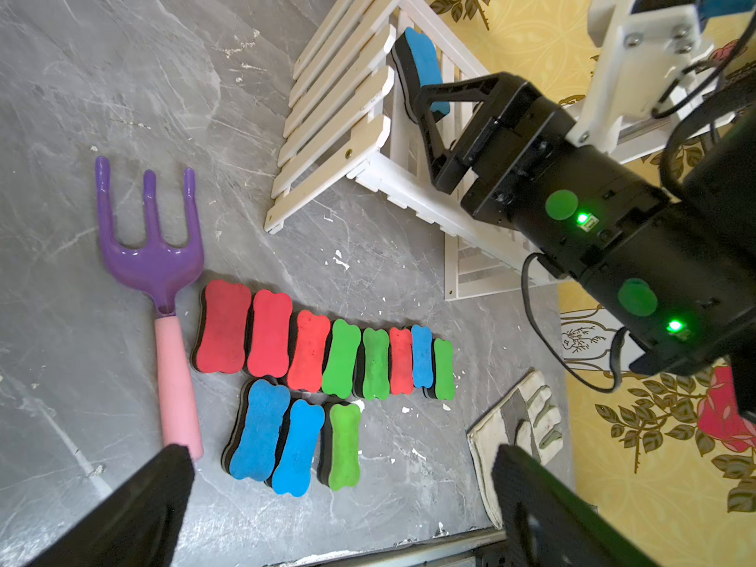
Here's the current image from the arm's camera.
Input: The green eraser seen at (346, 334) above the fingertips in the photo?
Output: Yes.
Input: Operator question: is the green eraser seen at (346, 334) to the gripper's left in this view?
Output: no
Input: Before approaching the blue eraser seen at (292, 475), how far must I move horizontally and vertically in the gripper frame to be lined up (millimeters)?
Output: To center the blue eraser seen at (292, 475) on the tool axis, the gripper moves 39 millimeters left and 182 millimeters down.
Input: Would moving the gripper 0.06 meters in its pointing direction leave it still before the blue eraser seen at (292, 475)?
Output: yes
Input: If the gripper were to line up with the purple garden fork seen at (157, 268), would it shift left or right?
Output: Measured against the claw, the purple garden fork seen at (157, 268) lies left.
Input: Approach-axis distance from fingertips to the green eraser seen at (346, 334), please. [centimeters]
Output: The fingertips would draw even with the green eraser seen at (346, 334) after a forward move of 22.0 centimeters.
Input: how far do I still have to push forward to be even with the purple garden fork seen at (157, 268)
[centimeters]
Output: The gripper's remaining advance to be level with the purple garden fork seen at (157, 268) is 17.1 centimeters.
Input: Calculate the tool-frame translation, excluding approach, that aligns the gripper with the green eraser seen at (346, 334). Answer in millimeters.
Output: The in-plane displacement from the gripper axis to the green eraser seen at (346, 334) amounts to 11 millimeters right and 114 millimeters down.
